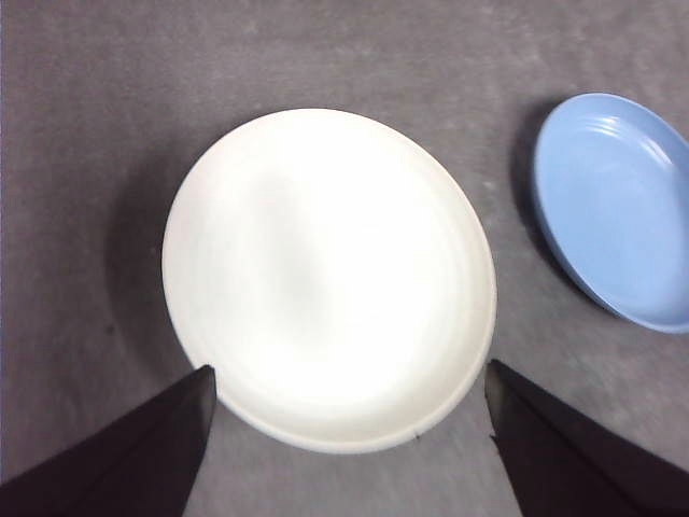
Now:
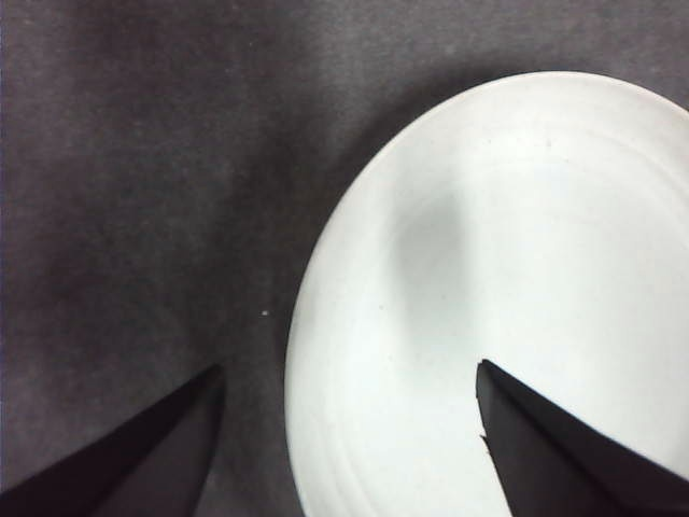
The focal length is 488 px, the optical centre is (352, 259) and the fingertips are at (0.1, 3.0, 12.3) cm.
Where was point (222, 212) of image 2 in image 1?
[123, 195]
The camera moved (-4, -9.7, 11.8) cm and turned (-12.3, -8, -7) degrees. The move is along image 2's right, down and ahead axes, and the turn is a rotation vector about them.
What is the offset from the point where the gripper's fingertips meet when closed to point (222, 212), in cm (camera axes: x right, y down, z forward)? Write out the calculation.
In image 1: (123, 195)
Lens distortion: small
Without the rotation = (123, 195) rotated by (12.3, 8, 7) degrees = (207, 66)
Parallax in y = 66 - 212 = -146 px
Pixels from centre = 66 - 259 = -193 px
Depth = (focal length * move down - pixels from centre * move ahead) / parallax = (488 * (-9.7) - (-193) * 11.8) / (-146) = (-4733.6 - (-2277.4)) / (-146) = -2456.2 / (-146) = 16.8 cm
Right of the camera = (x - centre x) * depth / focal length = (222 - 352) * 16.8 / 488 = -4.5 cm
Down from the camera = (y - centre y) * depth / focal length = (212 - 259) * 16.8 / 488 = -1.6 cm
From the fingertips = (right, down, depth) - fingertips = (-4.5, -1.6, 16.8) - (0.1, 3.0, 12.3) = (-4.6, -4.6, 4.5) cm
Would closing now pinch that exact spot? no
